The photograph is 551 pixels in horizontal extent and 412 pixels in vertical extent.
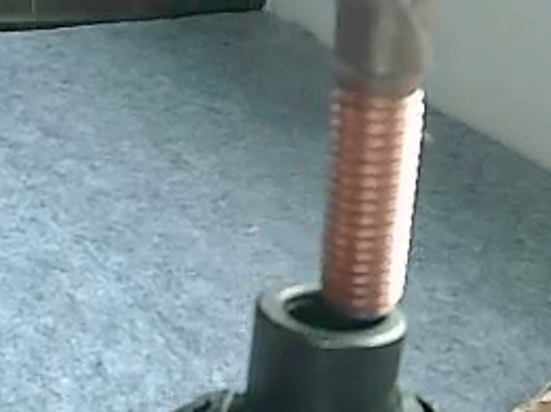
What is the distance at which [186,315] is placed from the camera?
1.368 feet

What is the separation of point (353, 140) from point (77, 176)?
43.1 cm

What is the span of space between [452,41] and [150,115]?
21.4cm

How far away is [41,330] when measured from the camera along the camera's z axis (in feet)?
1.30

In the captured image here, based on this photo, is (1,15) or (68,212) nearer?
(68,212)

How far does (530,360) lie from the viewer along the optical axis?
41.4 centimetres

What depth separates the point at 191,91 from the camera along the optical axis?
0.65 m

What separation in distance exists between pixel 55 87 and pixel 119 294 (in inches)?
9.51

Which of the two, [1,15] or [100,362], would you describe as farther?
[1,15]

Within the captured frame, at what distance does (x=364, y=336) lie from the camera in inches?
4.34

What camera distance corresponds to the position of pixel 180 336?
1.319 feet

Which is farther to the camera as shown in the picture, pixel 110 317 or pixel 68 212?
pixel 68 212

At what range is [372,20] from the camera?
0.322 ft

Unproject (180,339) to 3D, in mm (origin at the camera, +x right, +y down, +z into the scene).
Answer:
(-39, 56, 401)

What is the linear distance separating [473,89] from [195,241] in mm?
265

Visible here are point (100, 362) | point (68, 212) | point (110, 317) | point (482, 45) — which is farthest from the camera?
point (482, 45)

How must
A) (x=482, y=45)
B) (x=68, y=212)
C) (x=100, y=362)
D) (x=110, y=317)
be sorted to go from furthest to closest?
1. (x=482, y=45)
2. (x=68, y=212)
3. (x=110, y=317)
4. (x=100, y=362)

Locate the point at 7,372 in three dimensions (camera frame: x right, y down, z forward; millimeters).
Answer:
(-101, 63, 371)

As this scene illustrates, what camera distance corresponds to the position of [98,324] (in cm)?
40.4

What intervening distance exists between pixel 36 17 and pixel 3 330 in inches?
16.02

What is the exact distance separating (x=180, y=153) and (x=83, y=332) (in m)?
0.18

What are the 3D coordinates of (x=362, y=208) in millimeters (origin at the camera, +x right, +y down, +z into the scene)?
(10, 0, 106)

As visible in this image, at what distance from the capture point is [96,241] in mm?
463
